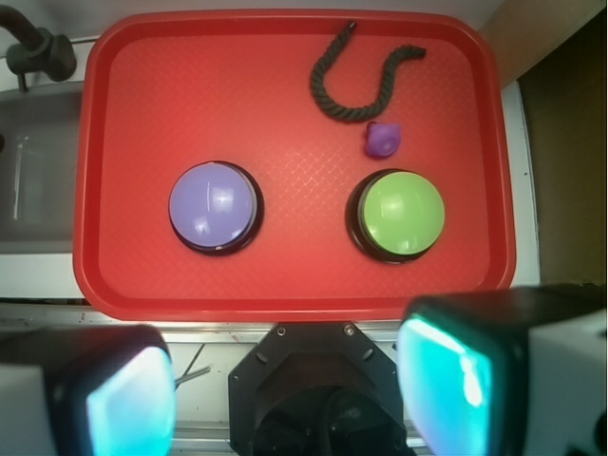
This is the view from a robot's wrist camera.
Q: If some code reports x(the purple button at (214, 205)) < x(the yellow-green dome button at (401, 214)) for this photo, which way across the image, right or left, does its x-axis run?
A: right
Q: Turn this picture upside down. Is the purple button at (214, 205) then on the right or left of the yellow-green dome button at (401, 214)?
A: right
